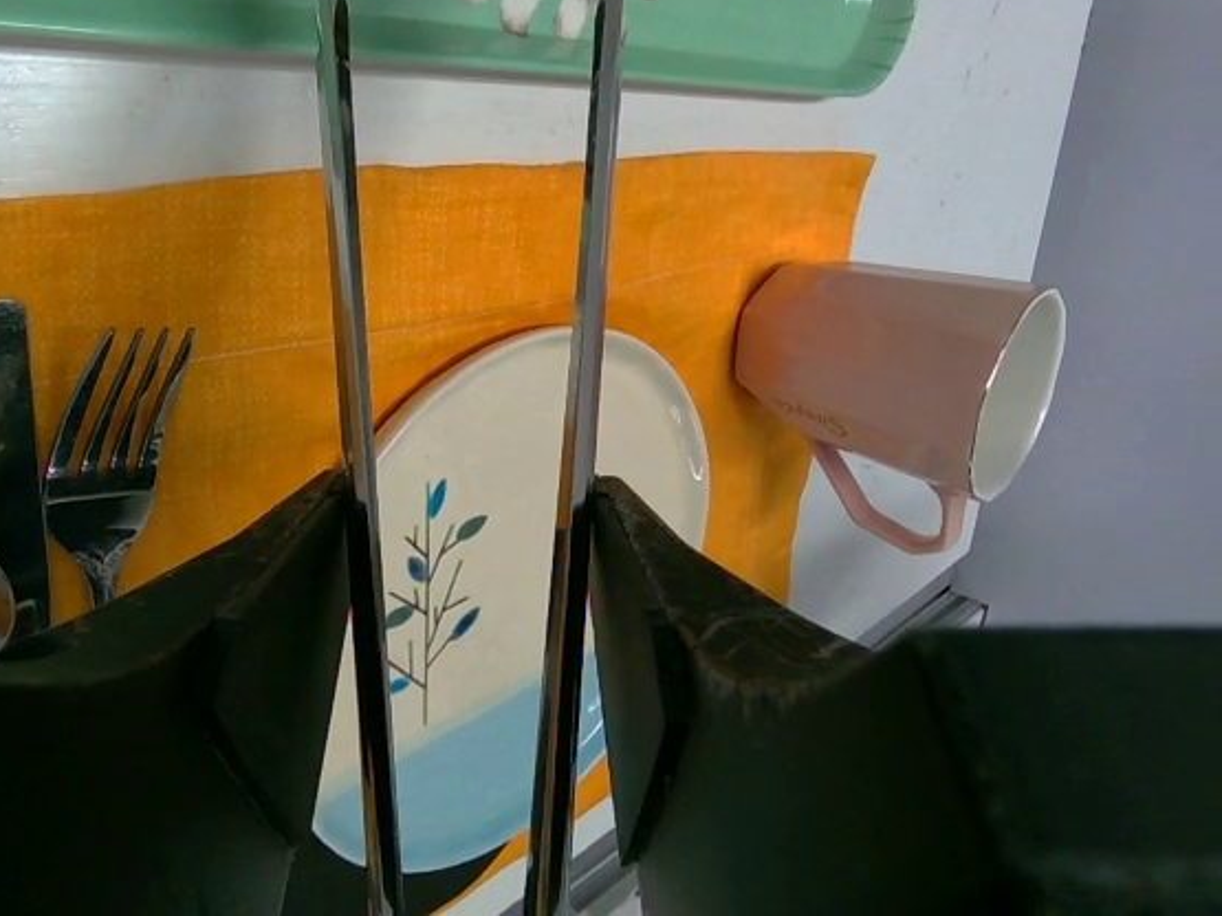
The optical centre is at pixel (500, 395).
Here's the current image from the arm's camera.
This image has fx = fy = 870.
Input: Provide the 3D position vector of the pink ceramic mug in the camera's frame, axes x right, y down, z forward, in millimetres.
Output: (153, -9, 316)
